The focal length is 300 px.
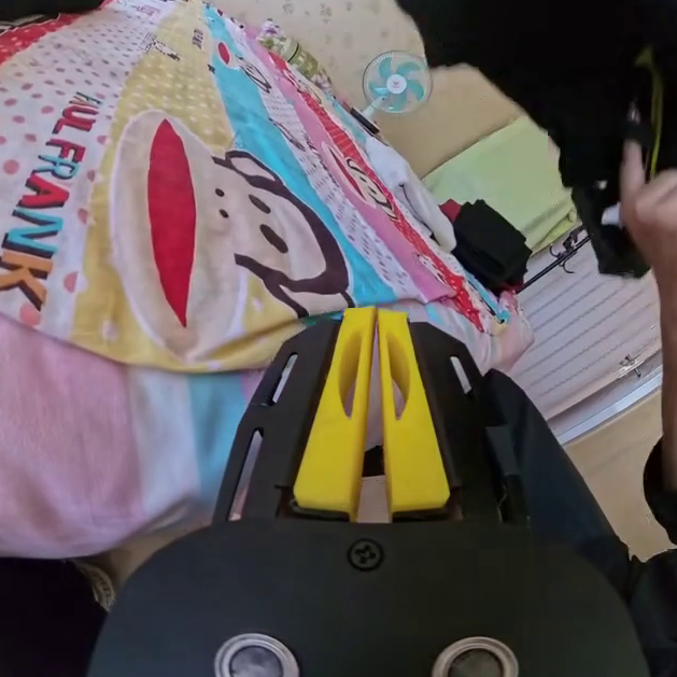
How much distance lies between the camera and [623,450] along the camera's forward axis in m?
0.928

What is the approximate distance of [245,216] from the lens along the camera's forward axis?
18.6 centimetres

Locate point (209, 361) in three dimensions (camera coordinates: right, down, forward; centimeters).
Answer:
(-5.6, 1.0, 12.7)

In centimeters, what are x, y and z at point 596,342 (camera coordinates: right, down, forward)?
(203.4, 7.0, 183.9)

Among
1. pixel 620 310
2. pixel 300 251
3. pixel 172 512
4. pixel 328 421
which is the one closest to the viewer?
pixel 328 421

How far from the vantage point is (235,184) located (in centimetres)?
19.8

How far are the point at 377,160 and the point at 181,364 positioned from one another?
2.643ft

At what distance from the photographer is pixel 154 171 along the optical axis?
0.142m

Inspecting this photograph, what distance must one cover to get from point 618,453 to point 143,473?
65.08 inches

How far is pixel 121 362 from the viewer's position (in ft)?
0.330

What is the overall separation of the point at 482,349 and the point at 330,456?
44.8 cm

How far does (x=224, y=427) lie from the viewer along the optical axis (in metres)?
0.123

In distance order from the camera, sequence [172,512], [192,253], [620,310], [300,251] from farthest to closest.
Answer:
[620,310] → [300,251] → [192,253] → [172,512]

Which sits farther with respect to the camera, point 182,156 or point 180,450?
point 182,156

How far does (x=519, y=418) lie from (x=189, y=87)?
63.4cm

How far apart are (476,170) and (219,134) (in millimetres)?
2512

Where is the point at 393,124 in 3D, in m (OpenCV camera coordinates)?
(0.345, -1.488, 1.758)

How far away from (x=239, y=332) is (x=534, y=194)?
253.0 centimetres

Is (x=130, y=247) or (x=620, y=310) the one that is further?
(x=620, y=310)

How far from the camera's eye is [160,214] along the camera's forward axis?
5.30 inches

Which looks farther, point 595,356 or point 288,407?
point 595,356

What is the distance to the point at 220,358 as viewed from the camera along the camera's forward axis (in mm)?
130

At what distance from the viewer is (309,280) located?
19.4cm
